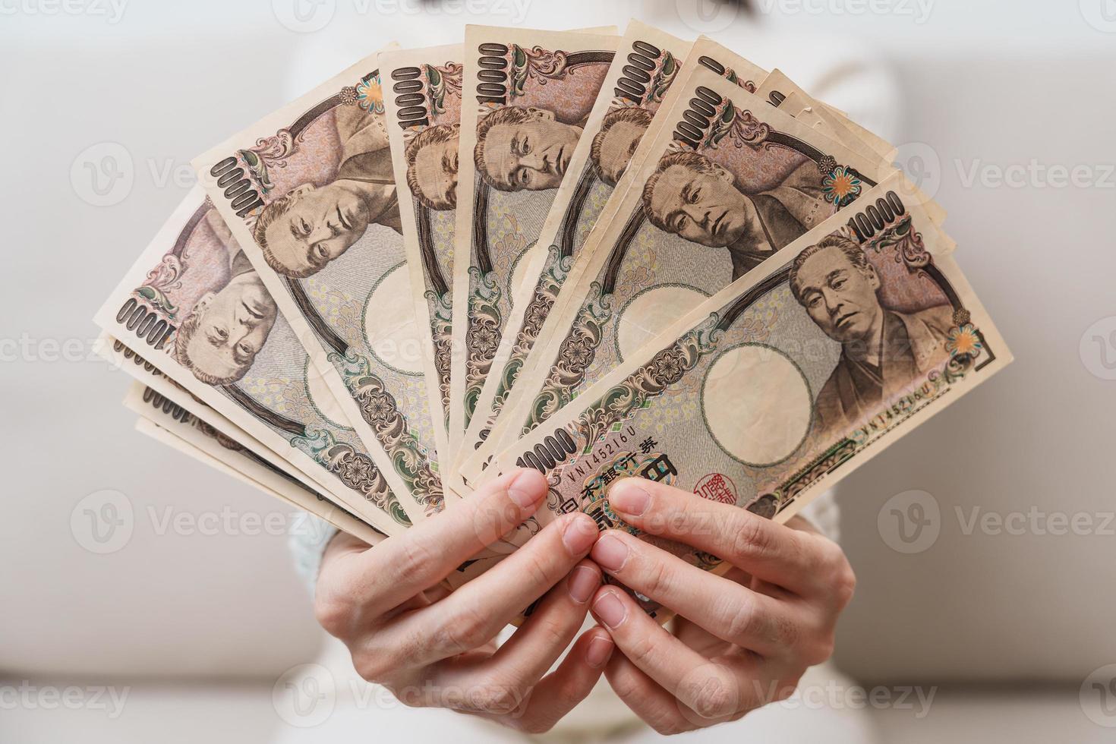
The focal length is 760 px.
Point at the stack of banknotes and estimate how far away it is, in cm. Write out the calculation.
Location: (545, 289)
Edge pixels: (96, 316), (959, 275)
Apparent size = sqrt((959 - 96)**2 + (316 - 275)**2) = 864 px
True size ~ 27.1 cm
Distance from the camera = focal length * true size / apparent size = 760 * 27.1 / 864 = 23.8 cm
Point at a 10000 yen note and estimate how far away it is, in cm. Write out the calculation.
Location: (779, 375)
Edge pixels: (543, 513), (962, 281)
Apparent size = sqrt((962 - 543)**2 + (513 - 281)**2) = 479 px
True size ~ 15.1 cm
Distance from the camera = focal length * true size / apparent size = 760 * 15.1 / 479 = 24.0 cm
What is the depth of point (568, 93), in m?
0.239
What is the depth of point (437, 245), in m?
0.240
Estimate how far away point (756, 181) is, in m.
0.238
